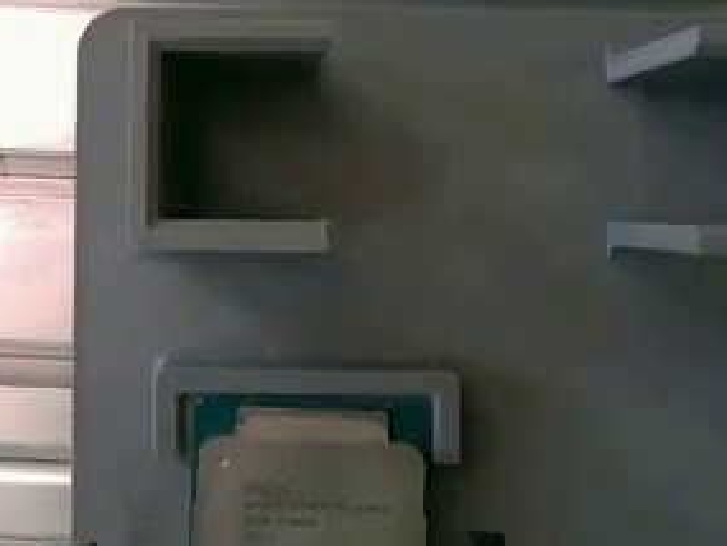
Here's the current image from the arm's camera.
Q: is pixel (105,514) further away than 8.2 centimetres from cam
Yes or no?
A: Yes
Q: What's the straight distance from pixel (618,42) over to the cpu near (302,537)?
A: 11.6 centimetres
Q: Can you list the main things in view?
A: Grey tray with raised brackets, computer chip, pale ridged surface
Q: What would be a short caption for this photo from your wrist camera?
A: Computer chip in a grey holder
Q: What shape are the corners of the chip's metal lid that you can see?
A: The visible corners of the metal lid are rounded.
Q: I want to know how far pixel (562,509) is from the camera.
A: 21.7 centimetres
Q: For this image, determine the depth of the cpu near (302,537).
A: 19.4 centimetres
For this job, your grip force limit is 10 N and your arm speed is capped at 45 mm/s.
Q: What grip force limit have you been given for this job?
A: The grip force limit is 10 N.
